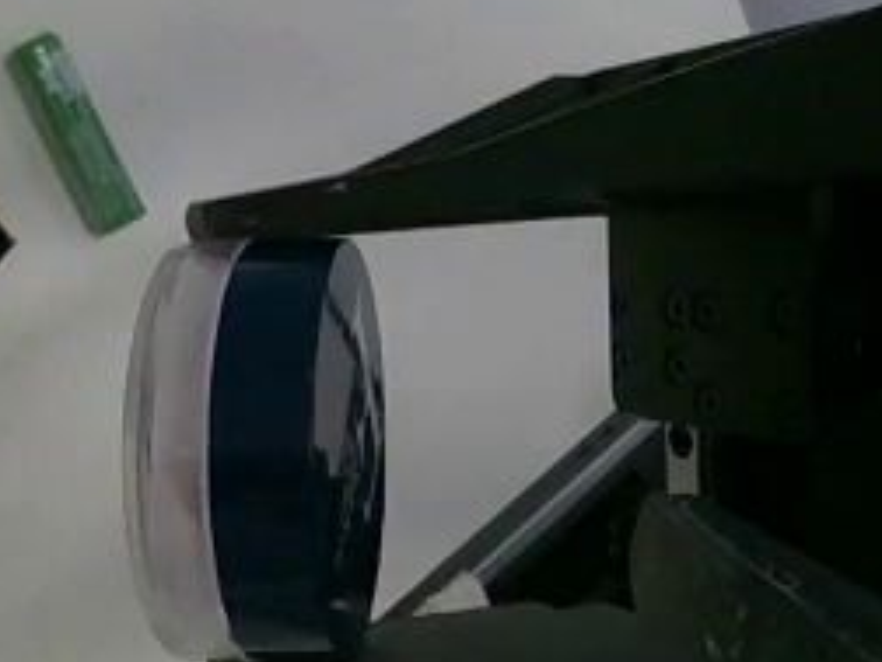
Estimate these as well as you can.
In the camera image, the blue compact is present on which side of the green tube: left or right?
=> Right.
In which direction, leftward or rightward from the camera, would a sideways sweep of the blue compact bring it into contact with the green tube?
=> Leftward.
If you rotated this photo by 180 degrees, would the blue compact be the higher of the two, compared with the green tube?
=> Yes.
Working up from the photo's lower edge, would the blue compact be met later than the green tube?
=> No.
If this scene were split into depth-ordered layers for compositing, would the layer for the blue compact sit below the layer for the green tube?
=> No.
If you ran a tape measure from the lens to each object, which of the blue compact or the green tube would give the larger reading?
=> The green tube.
